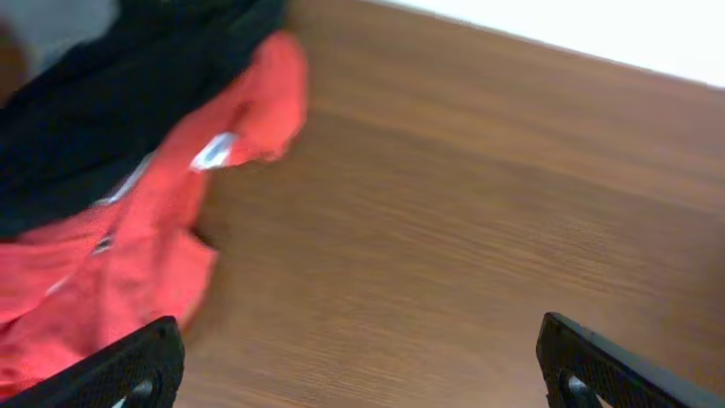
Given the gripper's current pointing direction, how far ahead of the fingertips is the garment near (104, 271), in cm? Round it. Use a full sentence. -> The approach-axis offset between the TCP and the garment near (104, 271) is 13 centimeters.
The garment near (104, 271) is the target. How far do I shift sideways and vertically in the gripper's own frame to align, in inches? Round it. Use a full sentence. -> The sideways and vertical offset from the gripper's axis to the garment near (104, 271) is 7 inches to the left and 3 inches down.
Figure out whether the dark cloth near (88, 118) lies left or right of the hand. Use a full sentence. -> Relative to my fingers, the dark cloth near (88, 118) is on my left.
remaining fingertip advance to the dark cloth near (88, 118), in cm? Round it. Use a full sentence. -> Measured along the approach axis, the fingertips are short of the dark cloth near (88, 118) by 22 centimeters.
